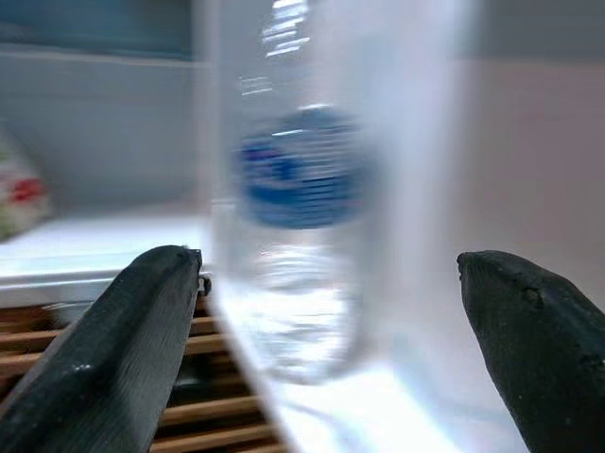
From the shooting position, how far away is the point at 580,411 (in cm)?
6.1

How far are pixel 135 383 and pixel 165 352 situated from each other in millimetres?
13

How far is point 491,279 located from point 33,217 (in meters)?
0.480

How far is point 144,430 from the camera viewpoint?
68 mm

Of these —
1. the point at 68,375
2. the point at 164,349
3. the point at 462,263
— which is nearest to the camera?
the point at 68,375

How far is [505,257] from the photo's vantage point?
0.089 metres

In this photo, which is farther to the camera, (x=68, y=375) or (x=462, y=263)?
(x=462, y=263)

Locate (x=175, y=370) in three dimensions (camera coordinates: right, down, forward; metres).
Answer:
(-0.028, 0.032, 0.082)

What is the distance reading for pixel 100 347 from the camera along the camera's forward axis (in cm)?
5.7

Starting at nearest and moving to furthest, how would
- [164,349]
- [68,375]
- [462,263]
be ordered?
[68,375]
[164,349]
[462,263]

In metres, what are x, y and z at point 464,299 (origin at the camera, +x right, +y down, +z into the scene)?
(0.044, 0.021, 0.103)

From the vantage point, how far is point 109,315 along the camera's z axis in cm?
6.3

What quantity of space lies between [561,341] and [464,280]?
0.126ft

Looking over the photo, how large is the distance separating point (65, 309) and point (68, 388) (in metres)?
0.382

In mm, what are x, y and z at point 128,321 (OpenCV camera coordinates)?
(-29, 16, 62)

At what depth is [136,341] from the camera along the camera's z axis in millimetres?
62

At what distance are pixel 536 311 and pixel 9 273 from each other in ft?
1.436

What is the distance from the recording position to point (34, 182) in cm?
43.2

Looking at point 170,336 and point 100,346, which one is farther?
point 170,336

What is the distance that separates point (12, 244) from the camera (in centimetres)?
40.8

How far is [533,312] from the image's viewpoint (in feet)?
0.231
